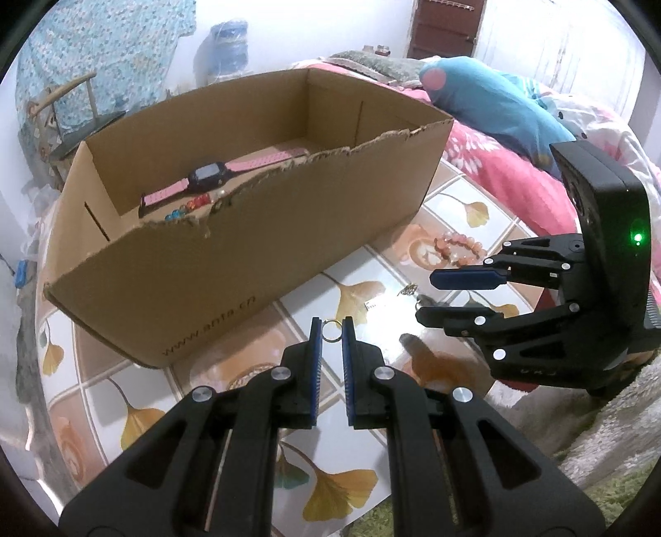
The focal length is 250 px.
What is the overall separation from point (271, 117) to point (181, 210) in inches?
6.54

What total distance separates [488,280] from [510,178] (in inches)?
10.35

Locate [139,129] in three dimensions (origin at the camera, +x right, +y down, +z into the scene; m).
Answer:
(-0.206, -0.142, 0.182)

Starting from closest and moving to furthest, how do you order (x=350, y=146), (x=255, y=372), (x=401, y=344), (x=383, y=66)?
(x=255, y=372), (x=401, y=344), (x=350, y=146), (x=383, y=66)

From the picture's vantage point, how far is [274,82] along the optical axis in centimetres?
25.3

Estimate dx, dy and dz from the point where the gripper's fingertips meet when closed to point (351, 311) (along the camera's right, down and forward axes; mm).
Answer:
(14, 1, 58)

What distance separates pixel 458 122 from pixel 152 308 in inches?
21.77

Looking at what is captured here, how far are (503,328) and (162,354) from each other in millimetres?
209

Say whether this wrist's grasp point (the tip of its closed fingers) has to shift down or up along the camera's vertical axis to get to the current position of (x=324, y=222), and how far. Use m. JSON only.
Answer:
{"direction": "up", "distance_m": 0.061}

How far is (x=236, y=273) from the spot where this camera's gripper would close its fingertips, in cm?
6.0

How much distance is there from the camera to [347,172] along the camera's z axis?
0.135 m

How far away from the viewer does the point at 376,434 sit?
136 millimetres

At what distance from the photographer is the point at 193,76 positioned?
3.830ft

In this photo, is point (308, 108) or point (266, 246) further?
point (308, 108)

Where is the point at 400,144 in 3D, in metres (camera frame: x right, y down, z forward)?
(0.044, -0.078, 0.150)

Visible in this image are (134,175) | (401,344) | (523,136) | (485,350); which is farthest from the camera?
(523,136)

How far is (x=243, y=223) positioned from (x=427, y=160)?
0.164 metres

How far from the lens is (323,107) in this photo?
0.292m

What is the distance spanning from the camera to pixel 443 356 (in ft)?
0.561

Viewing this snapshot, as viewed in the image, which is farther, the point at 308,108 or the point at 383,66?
the point at 383,66

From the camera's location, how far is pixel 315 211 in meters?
0.142

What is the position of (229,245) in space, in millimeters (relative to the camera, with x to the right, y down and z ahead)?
(-49, -9, 113)

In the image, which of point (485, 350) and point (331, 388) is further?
point (331, 388)

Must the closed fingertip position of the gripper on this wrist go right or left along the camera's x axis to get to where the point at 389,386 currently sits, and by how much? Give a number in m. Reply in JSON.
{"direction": "right", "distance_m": 0.018}

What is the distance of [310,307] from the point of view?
0.187m

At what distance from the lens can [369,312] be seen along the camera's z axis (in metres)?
0.190

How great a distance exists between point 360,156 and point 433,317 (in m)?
0.116
